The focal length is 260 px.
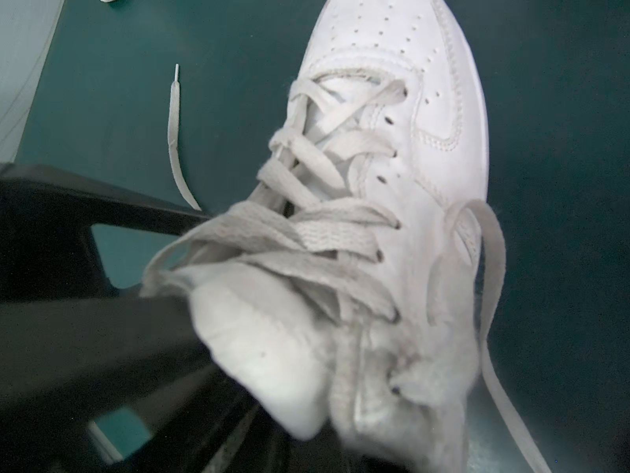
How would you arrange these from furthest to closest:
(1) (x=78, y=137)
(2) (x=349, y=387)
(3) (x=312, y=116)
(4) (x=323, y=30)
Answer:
(1) (x=78, y=137) → (4) (x=323, y=30) → (3) (x=312, y=116) → (2) (x=349, y=387)

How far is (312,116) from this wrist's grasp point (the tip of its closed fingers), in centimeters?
9.2

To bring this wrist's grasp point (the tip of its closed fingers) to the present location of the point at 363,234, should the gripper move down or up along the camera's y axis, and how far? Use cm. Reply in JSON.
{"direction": "up", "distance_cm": 5.0}

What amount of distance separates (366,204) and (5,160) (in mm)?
586

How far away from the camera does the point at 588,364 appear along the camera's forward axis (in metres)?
0.123

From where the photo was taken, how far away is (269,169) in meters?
0.085

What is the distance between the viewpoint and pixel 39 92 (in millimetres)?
369

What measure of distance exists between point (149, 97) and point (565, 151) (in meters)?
0.336

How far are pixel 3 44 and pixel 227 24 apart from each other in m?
0.386

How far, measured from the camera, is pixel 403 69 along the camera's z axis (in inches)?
4.24

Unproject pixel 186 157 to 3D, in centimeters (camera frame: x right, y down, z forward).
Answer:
(-11.6, -6.7, 23.4)

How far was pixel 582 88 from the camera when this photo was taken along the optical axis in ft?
0.441

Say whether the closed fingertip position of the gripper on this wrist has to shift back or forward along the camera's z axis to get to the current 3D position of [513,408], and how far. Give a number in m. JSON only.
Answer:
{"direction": "forward", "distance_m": 0.036}

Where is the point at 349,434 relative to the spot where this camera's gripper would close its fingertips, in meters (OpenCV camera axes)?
(0.005, -0.012, -0.041)

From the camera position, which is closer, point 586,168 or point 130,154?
point 586,168

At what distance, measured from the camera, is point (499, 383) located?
0.134 m

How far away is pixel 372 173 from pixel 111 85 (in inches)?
14.17

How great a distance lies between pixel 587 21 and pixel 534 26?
0.072 ft

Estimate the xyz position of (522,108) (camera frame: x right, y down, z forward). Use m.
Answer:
(0.110, -0.063, 0.143)

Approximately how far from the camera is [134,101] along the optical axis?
27.4 cm

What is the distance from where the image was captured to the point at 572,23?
5.47 inches

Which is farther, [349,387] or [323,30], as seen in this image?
[323,30]

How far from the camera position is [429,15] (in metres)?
0.122

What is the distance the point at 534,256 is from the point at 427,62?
0.330 feet

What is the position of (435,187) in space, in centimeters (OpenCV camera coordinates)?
(4.3, -1.6, 9.5)

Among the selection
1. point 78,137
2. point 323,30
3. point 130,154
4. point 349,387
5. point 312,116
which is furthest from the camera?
point 78,137

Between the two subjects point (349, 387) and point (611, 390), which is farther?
point (611, 390)
